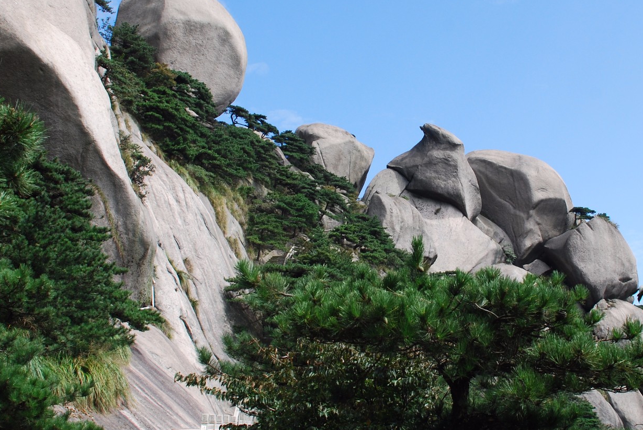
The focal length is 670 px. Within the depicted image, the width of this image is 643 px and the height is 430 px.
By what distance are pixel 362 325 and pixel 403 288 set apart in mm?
634

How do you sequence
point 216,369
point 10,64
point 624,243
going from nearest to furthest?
1. point 216,369
2. point 10,64
3. point 624,243

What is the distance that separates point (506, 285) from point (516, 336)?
44cm

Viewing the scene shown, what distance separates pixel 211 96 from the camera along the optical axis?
22.5 metres

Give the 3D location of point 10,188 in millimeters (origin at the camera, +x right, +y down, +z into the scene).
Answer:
(-2107, -184, 4850)

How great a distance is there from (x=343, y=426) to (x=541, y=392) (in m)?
1.57

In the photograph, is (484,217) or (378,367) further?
(484,217)

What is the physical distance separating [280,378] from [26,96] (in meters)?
7.82

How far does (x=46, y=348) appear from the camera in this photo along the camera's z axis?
838 cm

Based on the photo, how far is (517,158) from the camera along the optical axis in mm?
29977

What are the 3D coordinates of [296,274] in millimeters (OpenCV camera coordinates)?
(-639, 1568, 18199)

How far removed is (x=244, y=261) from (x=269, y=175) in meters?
17.9

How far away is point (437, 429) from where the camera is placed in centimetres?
523

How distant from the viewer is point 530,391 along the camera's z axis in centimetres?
420

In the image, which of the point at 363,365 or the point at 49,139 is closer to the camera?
the point at 363,365

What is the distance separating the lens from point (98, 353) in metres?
10.9

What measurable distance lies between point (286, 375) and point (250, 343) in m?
1.73

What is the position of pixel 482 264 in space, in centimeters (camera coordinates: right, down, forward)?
(648, 198, 2677)

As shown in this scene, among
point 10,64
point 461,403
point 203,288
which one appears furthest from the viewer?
point 203,288

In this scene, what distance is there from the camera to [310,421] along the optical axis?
5462mm

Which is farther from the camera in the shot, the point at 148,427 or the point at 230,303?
the point at 230,303

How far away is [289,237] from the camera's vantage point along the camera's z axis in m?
21.4

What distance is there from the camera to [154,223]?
15.0 metres
